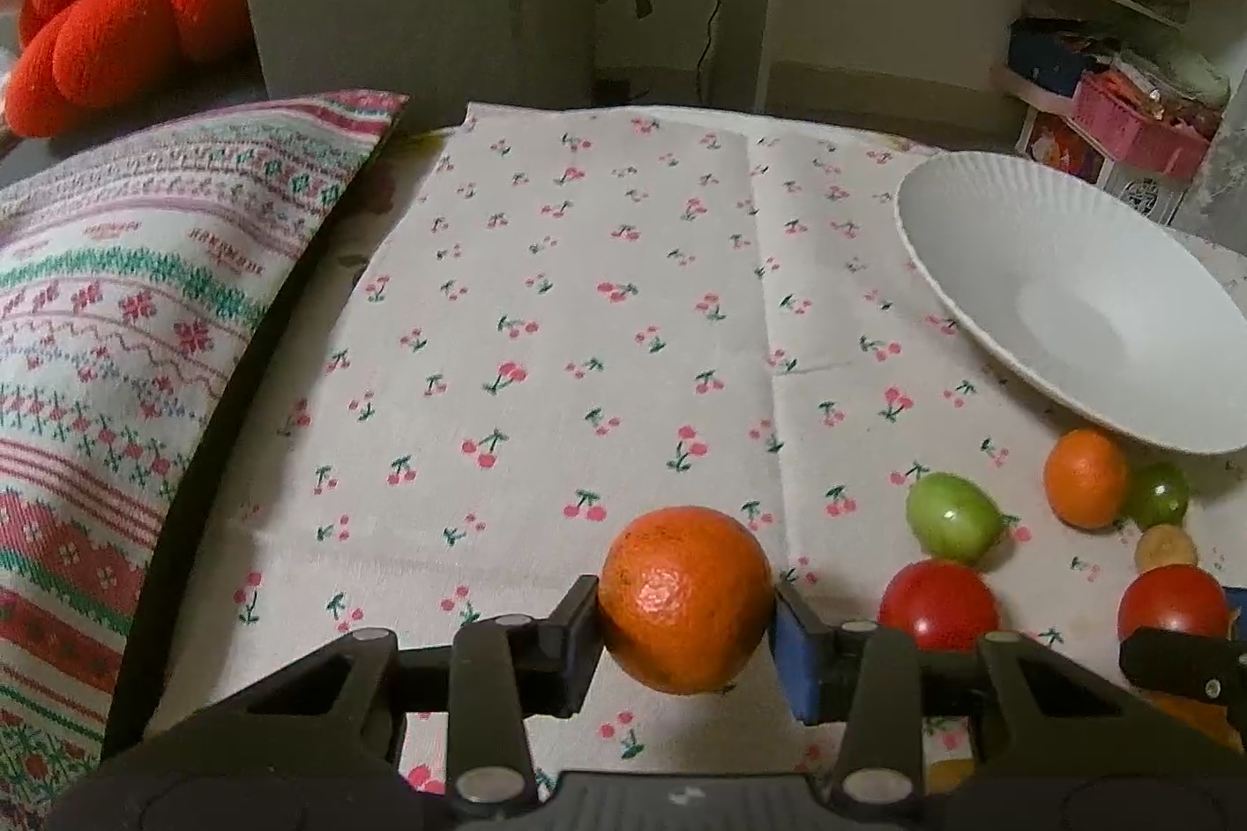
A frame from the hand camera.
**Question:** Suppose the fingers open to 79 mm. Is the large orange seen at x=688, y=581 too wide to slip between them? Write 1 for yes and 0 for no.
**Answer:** 0

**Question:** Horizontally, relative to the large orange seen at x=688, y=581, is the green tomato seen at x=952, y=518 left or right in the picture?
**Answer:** right

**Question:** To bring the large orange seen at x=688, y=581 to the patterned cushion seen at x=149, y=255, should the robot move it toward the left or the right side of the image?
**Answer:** left

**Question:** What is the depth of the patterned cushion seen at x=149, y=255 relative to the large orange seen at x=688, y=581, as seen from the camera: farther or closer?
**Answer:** farther

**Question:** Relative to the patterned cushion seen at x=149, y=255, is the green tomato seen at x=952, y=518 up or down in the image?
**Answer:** down

